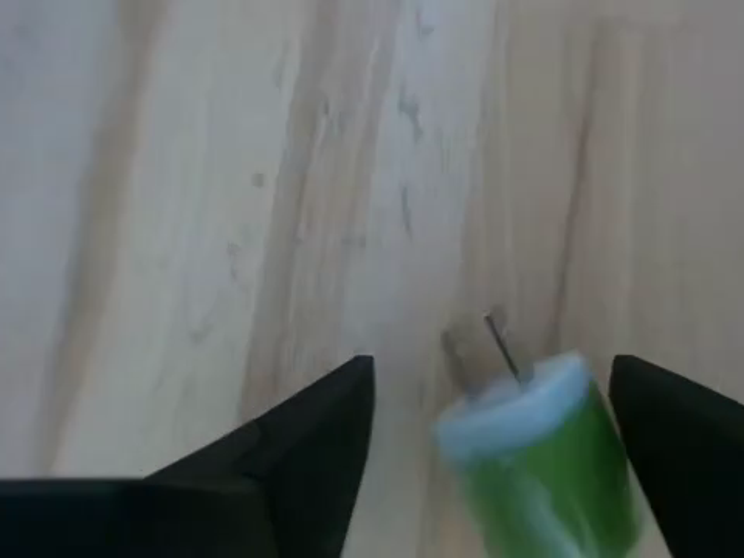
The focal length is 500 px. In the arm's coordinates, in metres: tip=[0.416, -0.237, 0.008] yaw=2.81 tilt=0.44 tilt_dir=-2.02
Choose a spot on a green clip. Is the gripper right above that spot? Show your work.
Green clip: pixel (541, 456)
Where the gripper would land: (489, 371)
Gap right in the image: about 0.007 m
Gap up in the image: about -0.014 m
Image right, in the arm's axes = (cos(yaw), sin(yaw)) = (cos(2.81), sin(2.81)) = (-0.946, 0.326)
Image up, in the arm's axes = (-sin(yaw), cos(yaw)) = (-0.326, -0.946)
Move = gap right * image right + gap up * image up = 0.007 * (-0.946, 0.326) + (-0.014) * (-0.326, -0.946) = (-0.002, 0.016) m
New position = tip + move = (0.416, -0.237) + (-0.002, 0.016) = (0.414, -0.221) m
Distance to move = sqrt((-0.002)^2 + 0.016^2) = 0.016 m
Lined up (within 0.02 m)? 0.016 < 0.02, so yes
